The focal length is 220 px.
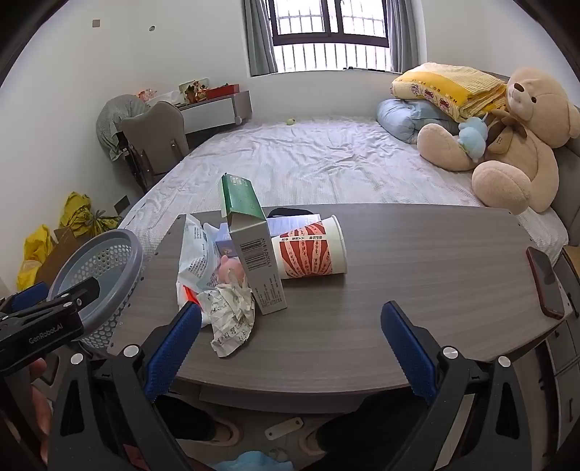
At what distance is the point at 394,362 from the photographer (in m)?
0.187

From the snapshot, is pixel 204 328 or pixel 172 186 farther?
pixel 172 186

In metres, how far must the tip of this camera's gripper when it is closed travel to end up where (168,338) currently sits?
0.074

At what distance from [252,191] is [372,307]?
0.597 ft

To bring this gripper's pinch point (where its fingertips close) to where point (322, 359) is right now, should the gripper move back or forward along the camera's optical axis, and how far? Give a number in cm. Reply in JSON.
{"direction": "forward", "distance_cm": 7.3}

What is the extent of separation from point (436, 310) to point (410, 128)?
3.622 ft

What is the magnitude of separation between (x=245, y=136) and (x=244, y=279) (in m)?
1.195

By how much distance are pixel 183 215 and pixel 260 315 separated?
303mm

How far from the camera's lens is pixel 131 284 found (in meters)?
0.285

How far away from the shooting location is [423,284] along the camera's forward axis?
251 mm

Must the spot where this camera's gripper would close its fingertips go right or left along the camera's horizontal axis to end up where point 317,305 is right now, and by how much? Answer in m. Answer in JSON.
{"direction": "right", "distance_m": 0.029}

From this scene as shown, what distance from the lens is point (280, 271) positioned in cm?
25.3

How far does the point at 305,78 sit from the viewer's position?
136.8 centimetres

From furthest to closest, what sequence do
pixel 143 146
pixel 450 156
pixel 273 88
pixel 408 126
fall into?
pixel 273 88 → pixel 143 146 → pixel 408 126 → pixel 450 156

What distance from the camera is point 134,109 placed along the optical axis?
1.037 m

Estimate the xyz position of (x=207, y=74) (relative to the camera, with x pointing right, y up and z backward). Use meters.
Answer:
(-0.683, 1.405, -1.311)

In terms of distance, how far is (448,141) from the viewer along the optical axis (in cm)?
66.3

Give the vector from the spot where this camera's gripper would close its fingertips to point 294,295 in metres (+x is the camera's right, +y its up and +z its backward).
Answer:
(0.003, -0.021, -0.136)

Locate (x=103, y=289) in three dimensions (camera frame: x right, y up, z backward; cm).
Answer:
(-47.2, -10.6, -40.3)

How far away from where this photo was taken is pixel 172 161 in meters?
1.207

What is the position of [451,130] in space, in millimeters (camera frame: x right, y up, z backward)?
(849, 620, -835)

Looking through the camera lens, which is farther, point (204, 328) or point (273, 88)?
point (273, 88)

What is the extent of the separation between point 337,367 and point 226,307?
127mm

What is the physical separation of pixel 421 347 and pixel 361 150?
3.172 ft

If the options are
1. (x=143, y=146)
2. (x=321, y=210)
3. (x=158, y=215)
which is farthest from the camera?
(x=143, y=146)

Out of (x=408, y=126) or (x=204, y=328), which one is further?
(x=408, y=126)

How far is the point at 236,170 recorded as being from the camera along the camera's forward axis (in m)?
0.805
